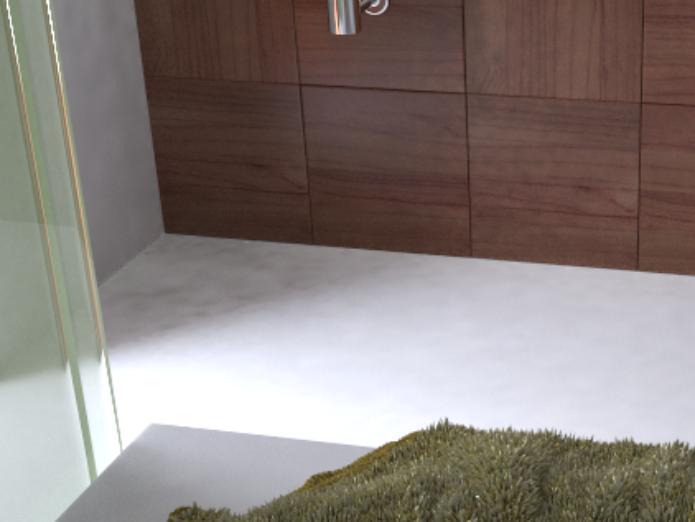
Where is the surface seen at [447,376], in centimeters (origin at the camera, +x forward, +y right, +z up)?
(230, 16, -18)

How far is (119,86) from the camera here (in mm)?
2753

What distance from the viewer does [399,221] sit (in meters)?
2.77

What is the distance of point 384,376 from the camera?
2320mm

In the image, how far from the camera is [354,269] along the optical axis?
2732 mm

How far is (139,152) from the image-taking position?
2.84m

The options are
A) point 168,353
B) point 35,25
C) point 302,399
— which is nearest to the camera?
point 35,25

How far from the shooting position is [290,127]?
9.09 ft

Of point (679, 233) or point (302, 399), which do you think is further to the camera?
point (679, 233)

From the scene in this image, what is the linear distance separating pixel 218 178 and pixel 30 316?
5.78ft

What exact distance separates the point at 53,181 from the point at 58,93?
0.07 m

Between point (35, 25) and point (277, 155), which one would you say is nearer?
point (35, 25)

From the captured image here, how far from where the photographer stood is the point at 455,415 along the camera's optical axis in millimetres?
2183

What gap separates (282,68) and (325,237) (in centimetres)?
33

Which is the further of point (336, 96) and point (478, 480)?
point (336, 96)

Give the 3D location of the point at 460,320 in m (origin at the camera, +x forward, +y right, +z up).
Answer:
(2.49, 0.19, -0.10)

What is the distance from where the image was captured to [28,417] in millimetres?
1123

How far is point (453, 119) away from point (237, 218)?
1.63 feet

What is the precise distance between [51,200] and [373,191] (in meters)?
1.65

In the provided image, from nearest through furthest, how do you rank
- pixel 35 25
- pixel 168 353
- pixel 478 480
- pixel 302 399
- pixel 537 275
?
pixel 478 480, pixel 35 25, pixel 302 399, pixel 168 353, pixel 537 275

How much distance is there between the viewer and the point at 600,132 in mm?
2561

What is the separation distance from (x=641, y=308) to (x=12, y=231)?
1.59 metres

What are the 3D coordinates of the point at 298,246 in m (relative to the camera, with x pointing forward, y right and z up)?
(2.85, -0.09, 0.03)
